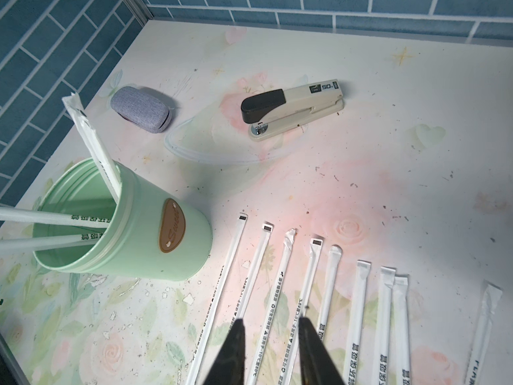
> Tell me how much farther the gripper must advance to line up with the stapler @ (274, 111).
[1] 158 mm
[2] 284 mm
2
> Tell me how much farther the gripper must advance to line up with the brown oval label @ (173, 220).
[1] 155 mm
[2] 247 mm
1
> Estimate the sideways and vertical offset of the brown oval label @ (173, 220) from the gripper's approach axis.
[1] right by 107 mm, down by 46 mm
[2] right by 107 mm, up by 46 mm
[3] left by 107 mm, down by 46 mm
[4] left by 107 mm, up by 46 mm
3
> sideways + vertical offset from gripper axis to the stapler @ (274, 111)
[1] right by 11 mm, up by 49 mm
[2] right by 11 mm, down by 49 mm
1
